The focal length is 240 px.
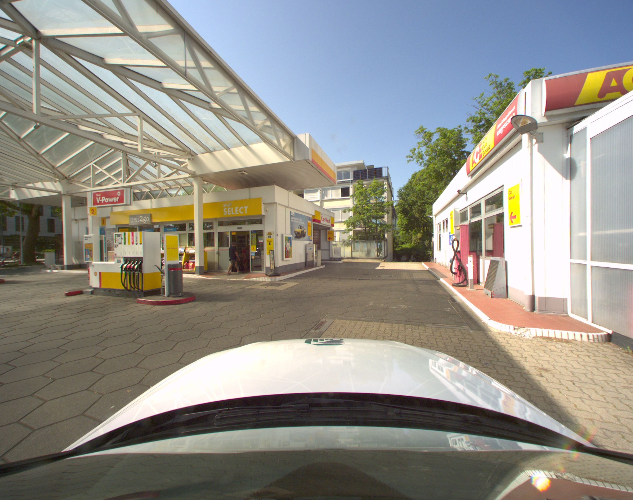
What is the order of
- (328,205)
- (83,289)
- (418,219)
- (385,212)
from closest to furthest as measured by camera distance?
(83,289)
(385,212)
(328,205)
(418,219)

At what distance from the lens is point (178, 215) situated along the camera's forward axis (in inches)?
513

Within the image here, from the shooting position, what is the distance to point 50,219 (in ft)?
195

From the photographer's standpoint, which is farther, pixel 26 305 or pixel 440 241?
pixel 440 241

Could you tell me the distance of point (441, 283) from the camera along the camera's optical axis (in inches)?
338

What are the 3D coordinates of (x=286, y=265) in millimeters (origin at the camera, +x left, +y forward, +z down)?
(1819, 12634, 919)

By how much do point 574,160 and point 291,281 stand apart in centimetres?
871

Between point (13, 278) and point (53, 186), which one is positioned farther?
point (53, 186)

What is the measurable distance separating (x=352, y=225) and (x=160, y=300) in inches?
841

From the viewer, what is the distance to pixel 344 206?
28.9 metres

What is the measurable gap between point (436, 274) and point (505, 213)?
5501 mm

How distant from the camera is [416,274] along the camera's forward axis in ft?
39.2

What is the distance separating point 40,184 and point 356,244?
87.0 ft

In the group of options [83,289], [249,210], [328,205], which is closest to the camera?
[83,289]

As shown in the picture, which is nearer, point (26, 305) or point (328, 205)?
point (26, 305)

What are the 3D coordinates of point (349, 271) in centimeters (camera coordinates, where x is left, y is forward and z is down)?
(-166, 1386, 130)

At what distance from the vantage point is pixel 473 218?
8.63m

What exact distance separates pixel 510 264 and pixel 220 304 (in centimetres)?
729

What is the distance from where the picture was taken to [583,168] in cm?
398

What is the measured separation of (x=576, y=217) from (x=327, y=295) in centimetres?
560

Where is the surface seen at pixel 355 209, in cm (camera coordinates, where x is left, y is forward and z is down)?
(-373, 2555, -420)

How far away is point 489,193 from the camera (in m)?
7.00

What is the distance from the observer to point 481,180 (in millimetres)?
7581
